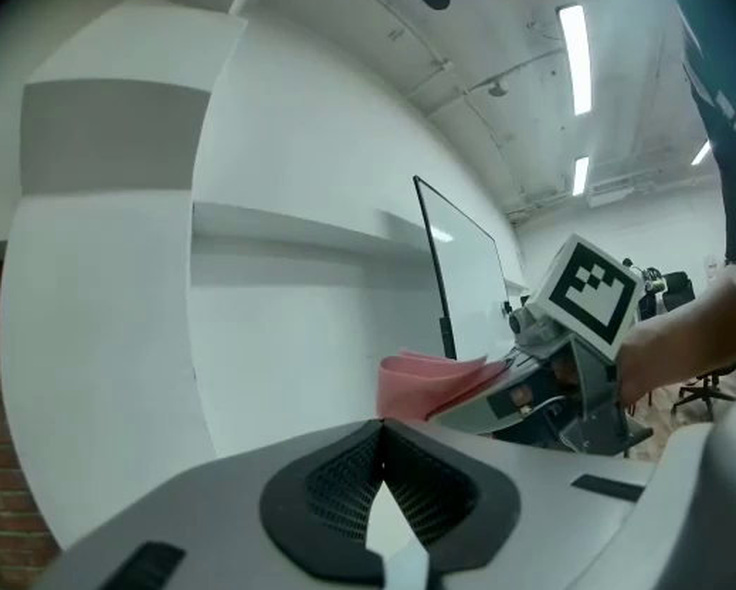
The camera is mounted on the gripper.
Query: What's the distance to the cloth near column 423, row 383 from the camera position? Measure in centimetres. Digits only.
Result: 14.5
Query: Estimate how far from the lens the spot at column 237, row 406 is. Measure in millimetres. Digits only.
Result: 463
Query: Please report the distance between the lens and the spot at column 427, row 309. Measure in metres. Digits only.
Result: 1.180
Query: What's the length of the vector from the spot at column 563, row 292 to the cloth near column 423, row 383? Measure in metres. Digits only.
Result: 0.114
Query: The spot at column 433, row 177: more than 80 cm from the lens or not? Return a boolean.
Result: true
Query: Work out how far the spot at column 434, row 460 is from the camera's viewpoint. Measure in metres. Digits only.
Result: 0.062
